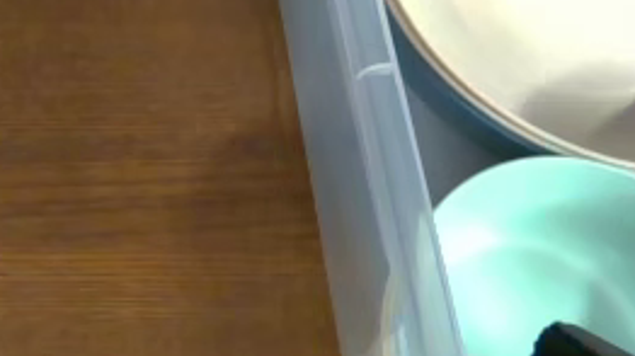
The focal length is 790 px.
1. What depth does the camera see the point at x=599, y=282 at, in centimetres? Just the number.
31.9
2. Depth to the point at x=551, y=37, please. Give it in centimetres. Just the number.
36.0
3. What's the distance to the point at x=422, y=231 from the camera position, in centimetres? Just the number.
18.8
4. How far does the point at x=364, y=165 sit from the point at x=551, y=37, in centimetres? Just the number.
19.0
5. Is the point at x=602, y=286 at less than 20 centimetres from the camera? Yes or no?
No
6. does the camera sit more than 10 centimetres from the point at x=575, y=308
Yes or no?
Yes
